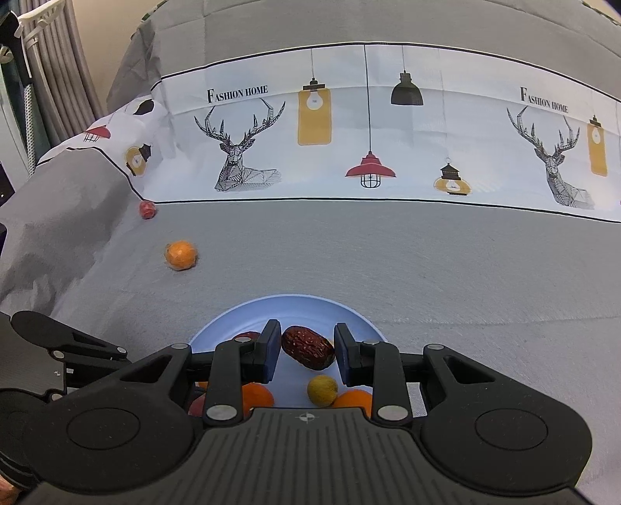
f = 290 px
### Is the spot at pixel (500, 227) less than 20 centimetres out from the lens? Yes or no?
no

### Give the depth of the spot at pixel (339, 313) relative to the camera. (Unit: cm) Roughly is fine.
around 27 centimetres

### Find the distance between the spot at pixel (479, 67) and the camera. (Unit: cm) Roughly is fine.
around 37 centimetres

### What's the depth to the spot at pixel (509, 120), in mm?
around 394 millimetres

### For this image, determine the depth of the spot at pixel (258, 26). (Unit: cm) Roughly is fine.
around 42 centimetres

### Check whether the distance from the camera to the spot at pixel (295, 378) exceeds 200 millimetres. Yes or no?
yes

